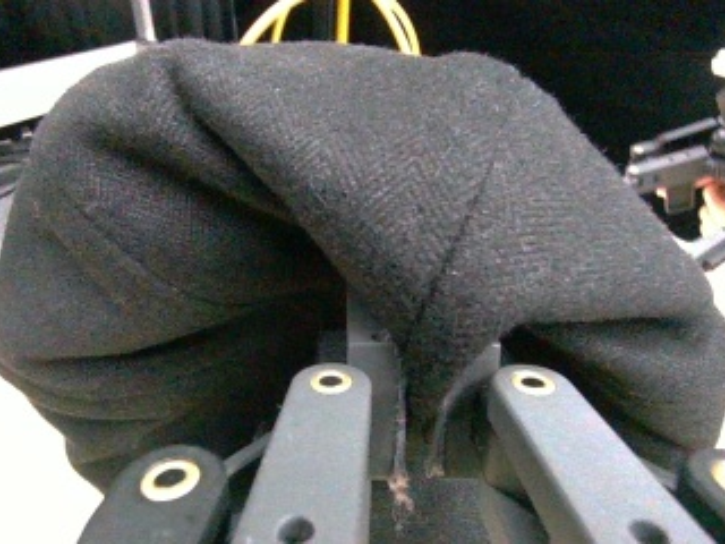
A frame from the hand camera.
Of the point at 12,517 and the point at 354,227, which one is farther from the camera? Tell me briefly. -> It would be the point at 12,517.
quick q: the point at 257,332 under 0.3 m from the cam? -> yes
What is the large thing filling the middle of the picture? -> It is a bunched-up piece of dark grey cloth with a woven zigzag texture.
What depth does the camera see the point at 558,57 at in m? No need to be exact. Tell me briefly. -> That's 1.36 m.
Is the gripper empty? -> No, it's holding fabric.
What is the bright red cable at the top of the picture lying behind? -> The cable at the top is yellow, not red, and it is behind the dark fabric.
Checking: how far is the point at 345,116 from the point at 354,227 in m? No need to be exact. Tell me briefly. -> 0.02 m or so.
